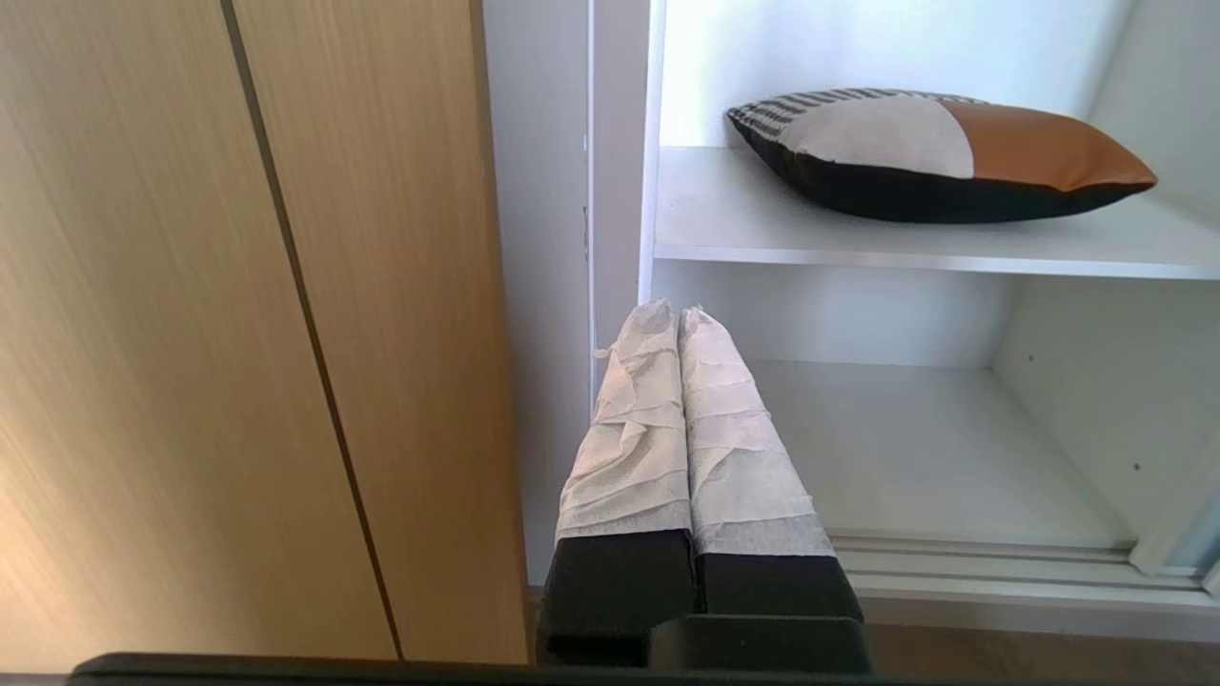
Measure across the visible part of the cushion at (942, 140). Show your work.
Actual span ≈ 15.9 cm
Edge pixels: (934, 221), (947, 95)
Apparent span = √((947 − 934)² + (221 − 95)²) = 127 px
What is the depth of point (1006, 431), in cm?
111.6
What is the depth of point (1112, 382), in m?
0.936
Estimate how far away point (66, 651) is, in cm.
86.0
